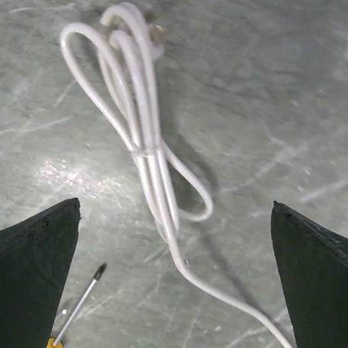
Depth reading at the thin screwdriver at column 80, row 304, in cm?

Maybe 30.6 cm.

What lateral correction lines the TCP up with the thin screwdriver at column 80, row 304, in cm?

Close to 9.6 cm to the left.

